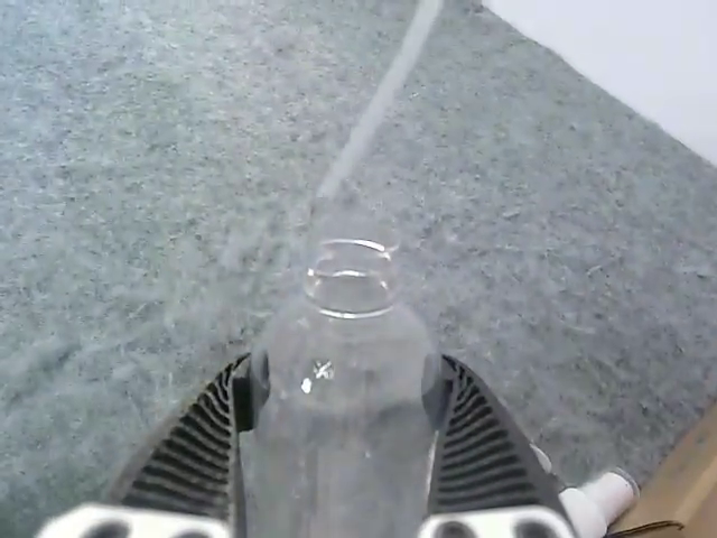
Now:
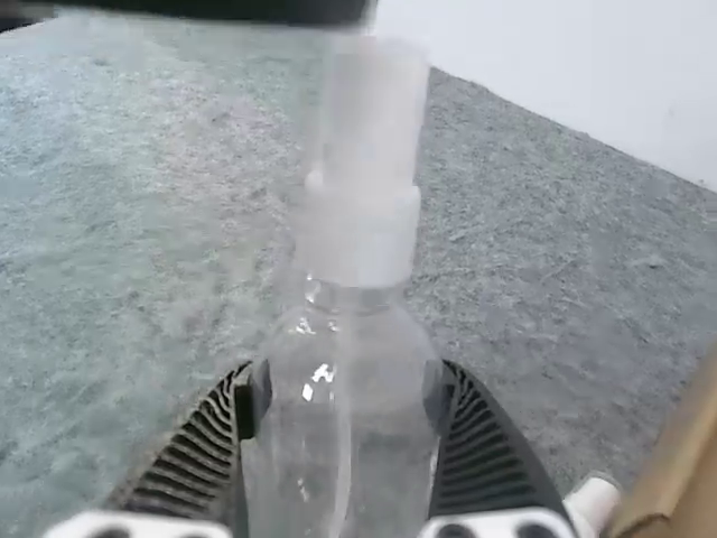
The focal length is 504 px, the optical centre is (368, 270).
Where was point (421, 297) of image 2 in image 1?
[468, 270]
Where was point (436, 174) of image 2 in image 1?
[497, 143]
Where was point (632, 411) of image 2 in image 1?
[655, 414]
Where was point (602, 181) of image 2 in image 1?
[664, 177]
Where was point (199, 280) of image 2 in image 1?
[256, 217]
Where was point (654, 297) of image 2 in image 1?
[695, 306]
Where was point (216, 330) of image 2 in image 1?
[270, 270]
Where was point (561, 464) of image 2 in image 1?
[581, 453]
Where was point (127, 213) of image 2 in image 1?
[187, 137]
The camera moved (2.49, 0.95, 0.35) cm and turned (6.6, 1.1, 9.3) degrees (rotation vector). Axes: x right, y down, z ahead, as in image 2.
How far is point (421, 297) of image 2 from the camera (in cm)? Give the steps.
In image 1: (468, 270)
Lens distortion: small
Without the rotation = (468, 270) rotated by (-6.6, -1.1, -9.3) degrees = (462, 312)
Shift in x = 462 - 421 = 41 px
Pixels from centre = 462 - 368 = 94 px
Depth = (focal length × move right - pixels from centre × move ahead) / shift = (504 × 2.49 - 94 × 0.35) / 41 = (1254.96 - 32.9) / 41 = 1222.06 / 41 = 29.8 cm
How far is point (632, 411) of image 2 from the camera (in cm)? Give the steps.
In image 1: (655, 414)
Lens distortion: small
Without the rotation = (655, 414) rotated by (-6.6, -1.1, -9.3) degrees = (677, 427)
Shift in x = 677 - 632 = 45 px
Pixels from centre = 677 - 368 = 309 px
Depth = (focal length × move right - pixels from centre × move ahead) / shift = (504 × 2.49 - 309 × 0.35) / 45 = (1254.96 - 108.15) / 45 = 1146.81 / 45 = 25.5 cm
